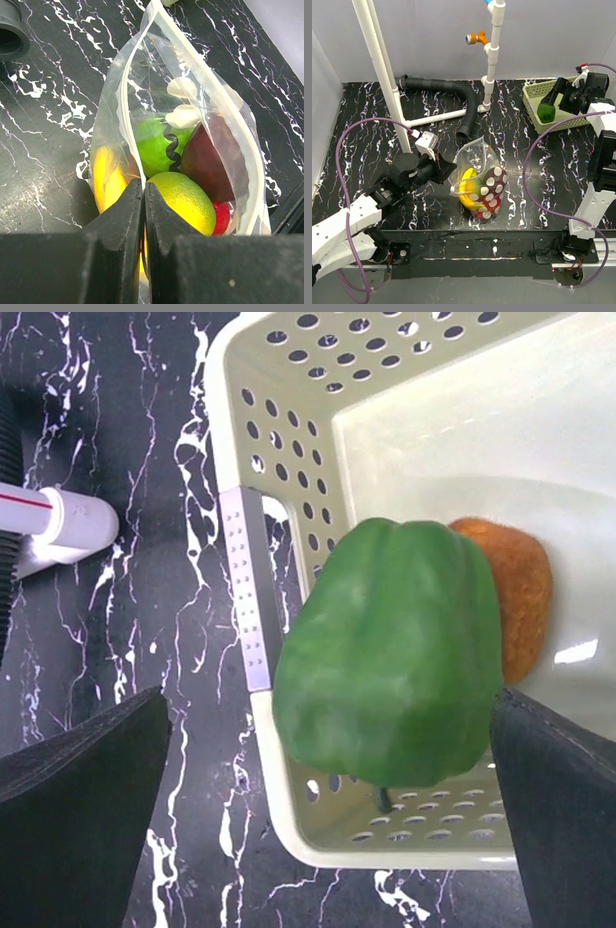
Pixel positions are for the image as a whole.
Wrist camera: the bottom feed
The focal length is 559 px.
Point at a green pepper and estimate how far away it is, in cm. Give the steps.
Position in the image: (394, 654)
Endpoints: (365, 782), (424, 522)
Size in pixels = sqrt((424 - 365)**2 + (782 - 522)**2) = 267 px
Actual size ~ 8.5 cm
Depth = focal length * actual size / size in pixels = 559 * 8.5 / 267 = 17.8 cm
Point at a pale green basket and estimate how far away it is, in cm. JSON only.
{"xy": [587, 415], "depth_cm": 22.8}
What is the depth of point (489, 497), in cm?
24.7
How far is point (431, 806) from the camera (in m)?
0.22
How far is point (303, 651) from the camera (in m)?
0.18
